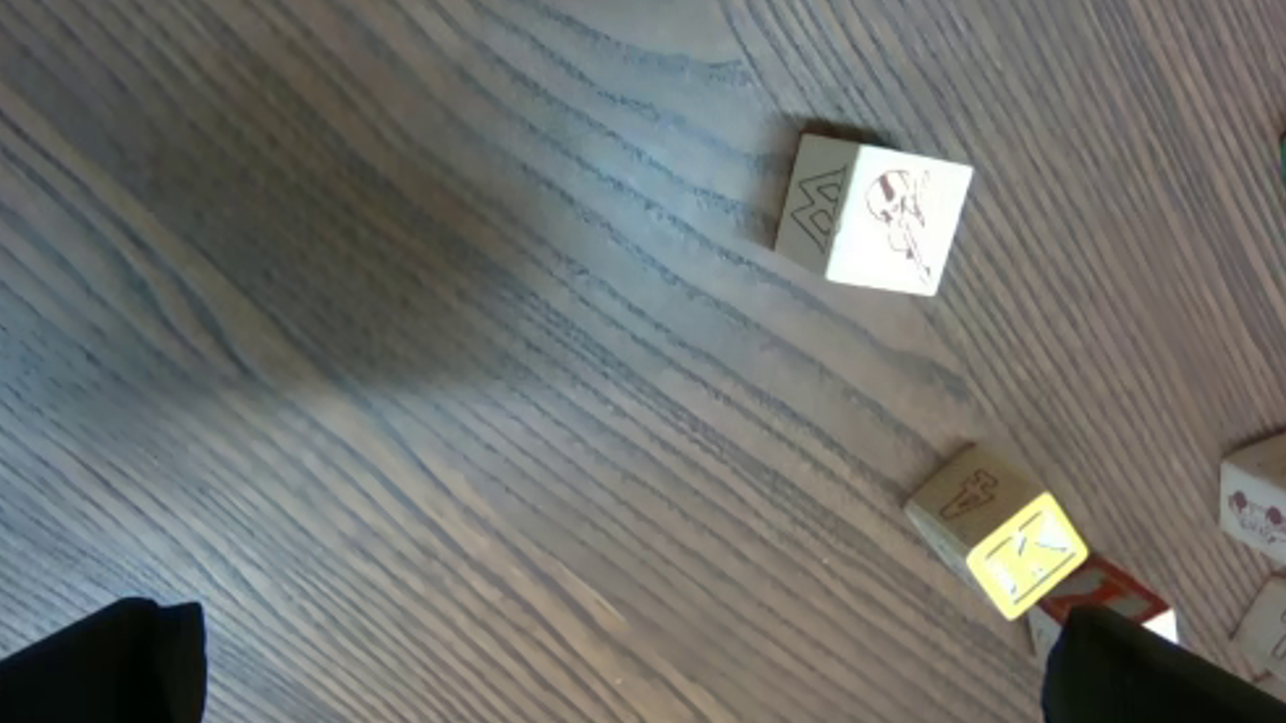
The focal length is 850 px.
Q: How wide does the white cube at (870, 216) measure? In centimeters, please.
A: 3.8 cm.
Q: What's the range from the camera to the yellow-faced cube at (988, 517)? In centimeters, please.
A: 22.8 cm.
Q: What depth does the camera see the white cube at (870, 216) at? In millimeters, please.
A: 187 mm.
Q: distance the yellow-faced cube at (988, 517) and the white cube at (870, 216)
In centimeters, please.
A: 9.7 cm.
